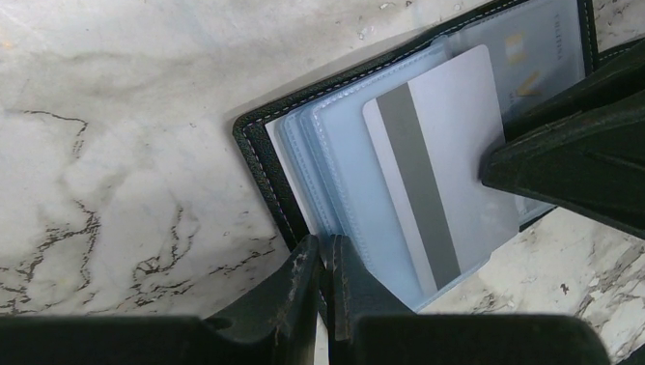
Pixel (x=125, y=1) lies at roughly eleven centimetres from the camera.
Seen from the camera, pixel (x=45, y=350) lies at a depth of three centimetres.
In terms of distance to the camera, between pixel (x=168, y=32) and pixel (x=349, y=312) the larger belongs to pixel (x=168, y=32).
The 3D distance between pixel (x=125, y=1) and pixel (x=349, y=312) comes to ten centimetres.
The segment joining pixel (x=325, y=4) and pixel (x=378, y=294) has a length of nine centimetres.
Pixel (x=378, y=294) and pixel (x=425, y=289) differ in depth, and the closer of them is pixel (x=378, y=294).
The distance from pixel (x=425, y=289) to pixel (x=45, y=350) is fifteen centimetres.
